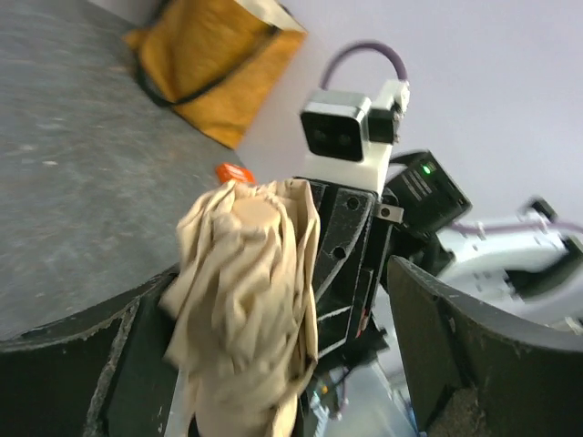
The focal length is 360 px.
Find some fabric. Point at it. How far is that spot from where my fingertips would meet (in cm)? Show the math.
Where the fingertips would meet: at (292, 266), depth ≈ 14.9 cm
Fabric: at (215, 55), depth ≈ 61.8 cm
Ahead = object depth - fingertip depth = 61.8 - 14.9 = 46.9 cm
Right of the fingertips ≈ -14.0 cm
Down from the fingertips ≈ -30.6 cm
Distance = sqrt(ahead^2 + right^2 + down^2) = sqrt(46.9^2 + (-14.0)^2 + (-30.6)^2) = 57.7 cm
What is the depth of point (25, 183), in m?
0.342
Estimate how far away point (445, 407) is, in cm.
9.2
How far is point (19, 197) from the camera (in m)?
0.329
